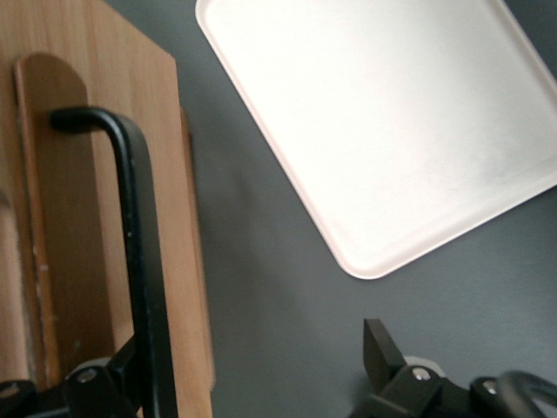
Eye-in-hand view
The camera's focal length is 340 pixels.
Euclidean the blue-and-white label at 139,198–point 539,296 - No blue-and-white label in this image.
point-to-point distance point 95,220–point 34,48 - 2.8 in.
the handle at 139,244 depth from viewpoint - 4.6 in.
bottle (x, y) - Not visible.
depth to point 412,30 - 13.8 in.
